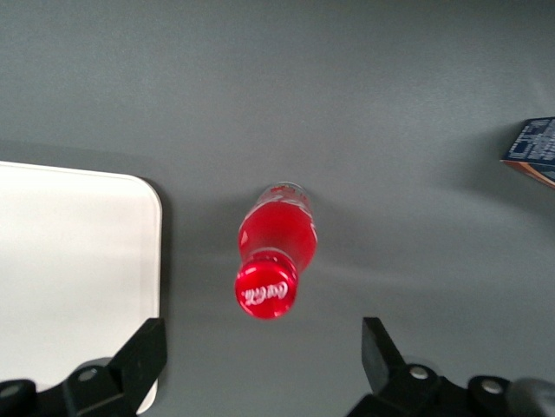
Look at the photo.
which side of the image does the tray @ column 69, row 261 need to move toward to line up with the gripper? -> right
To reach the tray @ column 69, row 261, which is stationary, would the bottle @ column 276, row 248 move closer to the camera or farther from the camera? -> farther
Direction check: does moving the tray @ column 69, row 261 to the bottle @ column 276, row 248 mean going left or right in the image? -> right
